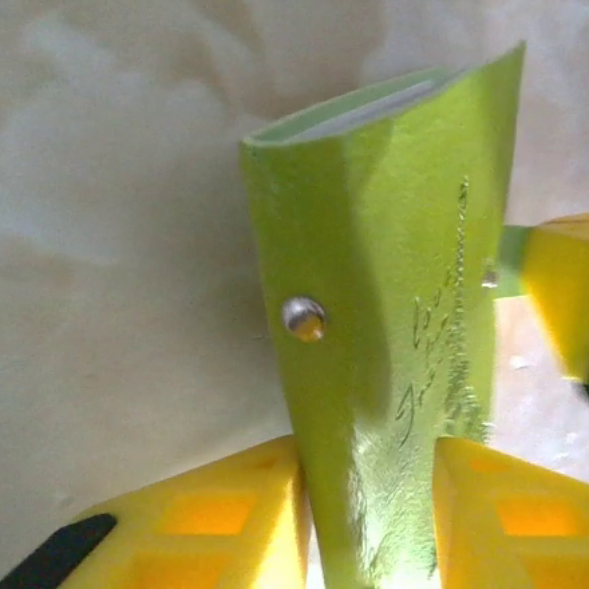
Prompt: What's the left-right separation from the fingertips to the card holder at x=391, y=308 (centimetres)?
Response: right by 0.3

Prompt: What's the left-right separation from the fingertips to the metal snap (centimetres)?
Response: left by 0.9

